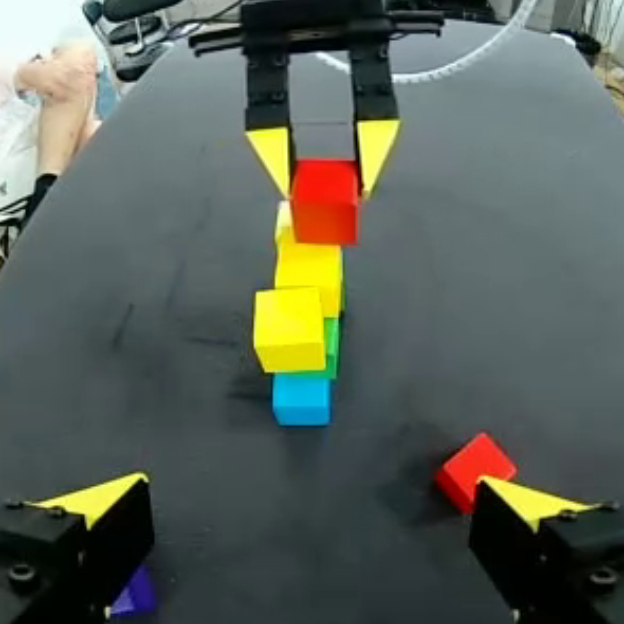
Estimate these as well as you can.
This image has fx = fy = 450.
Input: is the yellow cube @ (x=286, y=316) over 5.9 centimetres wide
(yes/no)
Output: no
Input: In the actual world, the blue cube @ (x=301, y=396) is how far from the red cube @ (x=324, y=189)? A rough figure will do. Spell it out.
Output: eleven centimetres
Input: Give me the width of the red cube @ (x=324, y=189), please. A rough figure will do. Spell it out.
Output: three centimetres
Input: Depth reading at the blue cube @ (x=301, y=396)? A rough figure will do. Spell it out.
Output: twenty-four centimetres
